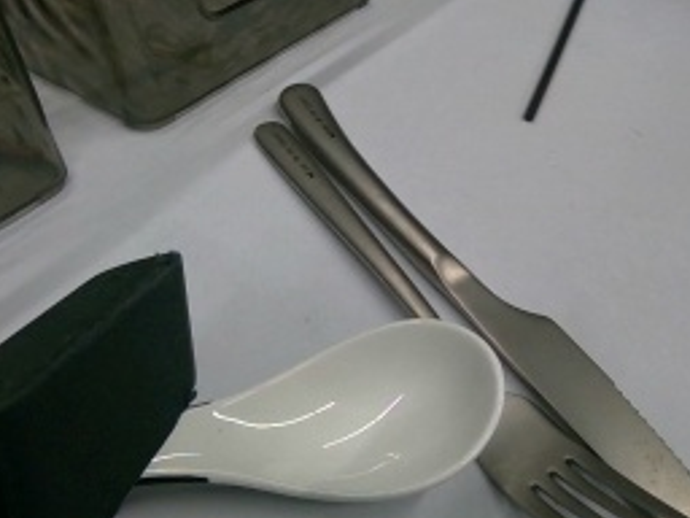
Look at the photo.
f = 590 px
What's farther from the viewpoint: the white ceramic spoon at (349, 419) or the metal knife at (486, 303)? Reply in plain English. -> The metal knife is more distant.
If you measured from the camera, would pixel (570, 241) or the fork at (580, 478) be closer? Reply in plain English. -> That would be the fork at (580, 478).
depth from camera for pixel (400, 76)
Answer in m. Reply in plain English. -> Close to 0.258 metres.
Guess how far the black chopstick at (564, 31) is from the lens. Answer in m. Reply in plain English. -> About 0.289 metres.
Is the camera more than 0.09 metres away from pixel (551, 465)? Reply YES or NO. -> YES.
Compared with pixel (429, 52), is pixel (656, 492) farther from the camera? Reply YES or NO. -> NO.
